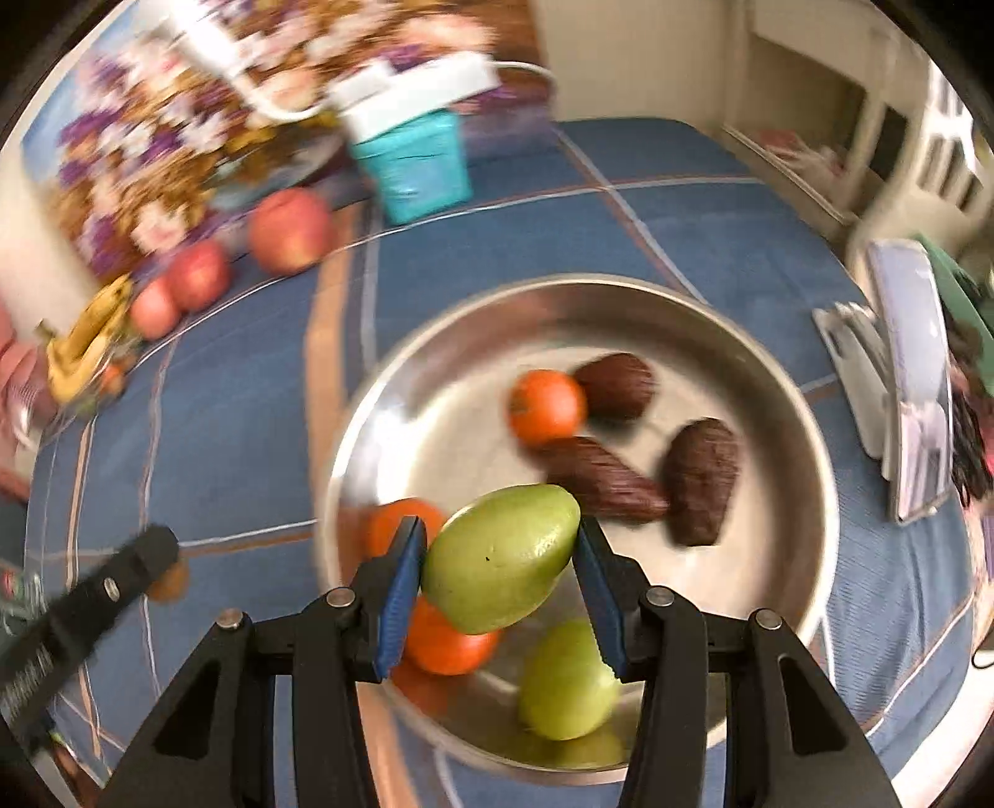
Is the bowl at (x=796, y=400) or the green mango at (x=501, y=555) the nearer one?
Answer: The green mango
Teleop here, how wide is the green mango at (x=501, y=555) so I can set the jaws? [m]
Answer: 0.04m
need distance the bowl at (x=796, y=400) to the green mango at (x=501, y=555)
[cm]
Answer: 15cm
